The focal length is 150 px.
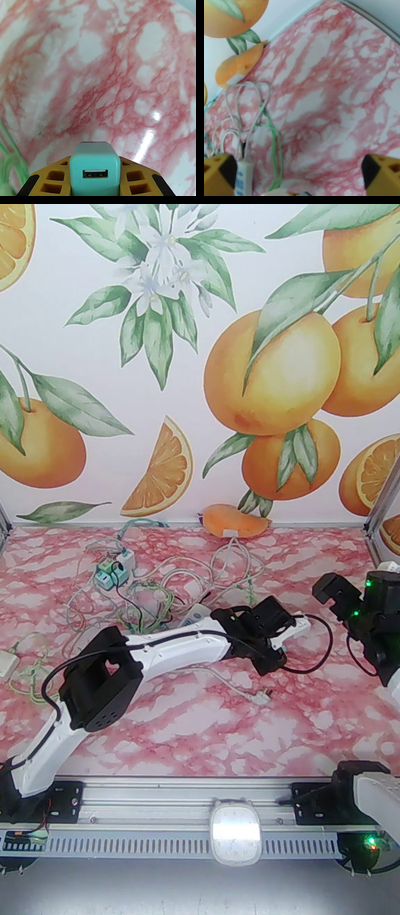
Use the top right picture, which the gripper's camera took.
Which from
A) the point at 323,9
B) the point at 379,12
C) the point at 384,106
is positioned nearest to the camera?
the point at 384,106

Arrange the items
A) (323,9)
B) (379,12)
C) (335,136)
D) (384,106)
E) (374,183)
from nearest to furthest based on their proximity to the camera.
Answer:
(374,183)
(384,106)
(335,136)
(379,12)
(323,9)

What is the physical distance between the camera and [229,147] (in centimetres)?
43.6

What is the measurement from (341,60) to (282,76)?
16.6 centimetres

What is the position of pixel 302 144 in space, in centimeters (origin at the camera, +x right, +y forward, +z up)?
(0.2, 31.7, -10.3)

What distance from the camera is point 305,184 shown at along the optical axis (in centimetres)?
28.4

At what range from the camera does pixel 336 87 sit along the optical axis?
0.316 m

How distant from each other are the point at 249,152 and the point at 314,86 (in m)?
0.262

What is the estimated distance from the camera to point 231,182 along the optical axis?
0.267 feet

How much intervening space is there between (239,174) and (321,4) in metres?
0.587

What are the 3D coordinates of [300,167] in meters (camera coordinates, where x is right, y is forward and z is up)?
(-0.003, 0.303, -0.154)

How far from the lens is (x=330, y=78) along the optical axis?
1.077 ft

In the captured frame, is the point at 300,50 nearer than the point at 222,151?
Yes

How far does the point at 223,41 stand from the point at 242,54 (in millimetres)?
89

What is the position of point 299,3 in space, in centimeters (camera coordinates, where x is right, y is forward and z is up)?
(-0.7, 42.9, 32.4)

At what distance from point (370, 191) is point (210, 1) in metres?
0.508

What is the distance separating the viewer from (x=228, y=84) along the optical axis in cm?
43.7

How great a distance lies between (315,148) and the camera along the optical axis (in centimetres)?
30.1

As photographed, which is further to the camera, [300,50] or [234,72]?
[234,72]

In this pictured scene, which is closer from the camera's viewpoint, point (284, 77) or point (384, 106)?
point (384, 106)

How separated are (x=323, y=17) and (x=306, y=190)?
466 mm

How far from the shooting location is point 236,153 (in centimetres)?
40.9

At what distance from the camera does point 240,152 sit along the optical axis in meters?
0.402
